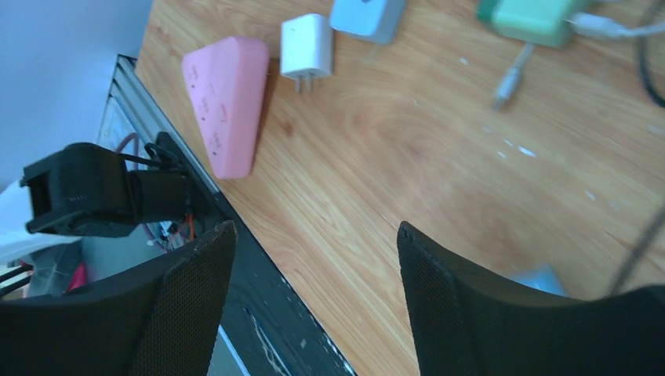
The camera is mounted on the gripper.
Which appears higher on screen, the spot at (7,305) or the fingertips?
The fingertips
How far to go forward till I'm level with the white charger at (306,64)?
About 16.3cm
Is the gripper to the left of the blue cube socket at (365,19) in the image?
Yes
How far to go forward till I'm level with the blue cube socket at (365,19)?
About 15.3cm
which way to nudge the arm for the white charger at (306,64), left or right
Left
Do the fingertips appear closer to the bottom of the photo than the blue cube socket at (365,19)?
Yes
